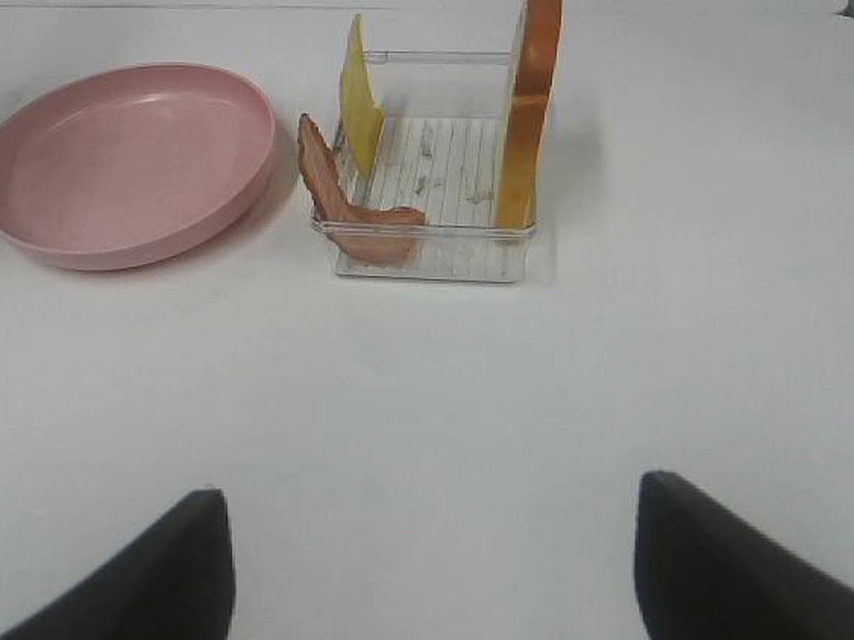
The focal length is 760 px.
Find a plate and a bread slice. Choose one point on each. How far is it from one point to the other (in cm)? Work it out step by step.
Plate: at (120, 170), depth: about 54.7 cm
Bread slice: at (537, 31), depth: about 41.5 cm
Difference across the image: about 28.3 cm
Depth difference = 54.7 - 41.5 = 13.2 cm
Total distance = sqrt(difference across the image^2 + depth difference^2) = sqrt(28.3^2 + 13.2^2) = 31.2 cm
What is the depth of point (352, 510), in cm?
37.9
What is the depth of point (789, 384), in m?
0.414
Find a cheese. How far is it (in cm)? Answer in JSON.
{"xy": [363, 120], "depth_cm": 53.9}
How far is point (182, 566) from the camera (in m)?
0.097
